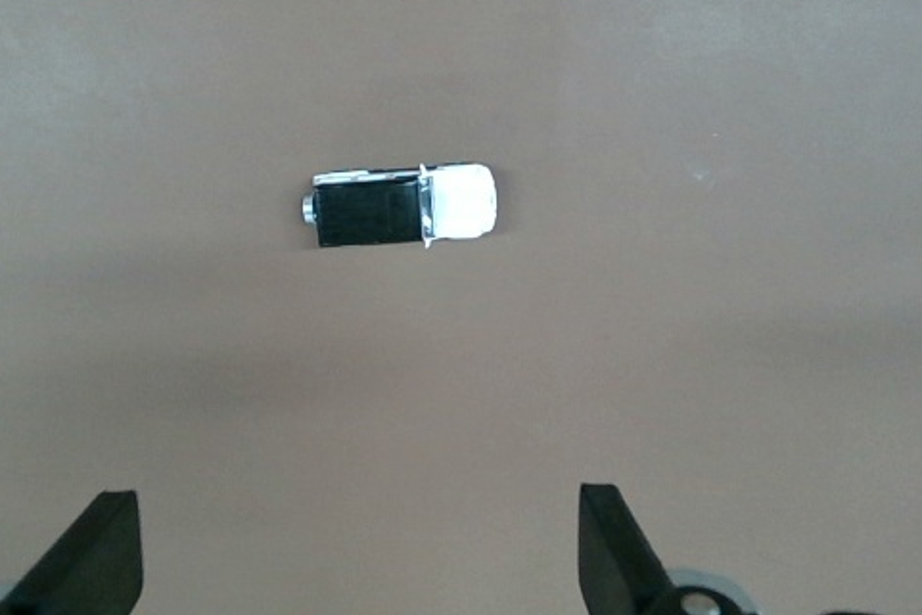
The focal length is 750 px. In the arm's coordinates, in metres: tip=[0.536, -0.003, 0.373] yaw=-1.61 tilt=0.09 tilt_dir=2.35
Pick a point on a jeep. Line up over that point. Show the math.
Jeep: pixel (405, 209)
Going straight down, the gripper lands at: (427, 237)
Offset right in the picture ≈ -0.014 m
Offset up in the picture ≈ 0.020 m
Picture right, in the arm's axes = (cos(yaw), sin(yaw)) = (cos(-1.61), sin(-1.61)) = (-0.039, -0.999)
Picture up, in the arm's axes = (-sin(yaw), cos(yaw)) = (0.999, -0.039)
Move = offset right × picture right + offset up × picture up = -0.014 × (-0.039, -0.999) + 0.020 × (0.999, -0.039) = (0.021, 0.013) m
Target = tip + move = (0.536, -0.003) + (0.021, 0.013) = (0.557, 0.010) m
Distance to move = √(0.021² + 0.013²) = 0.025 m
Lined up to begin with (within 0.02 m)? 0.025 ≥ 0.02, so no
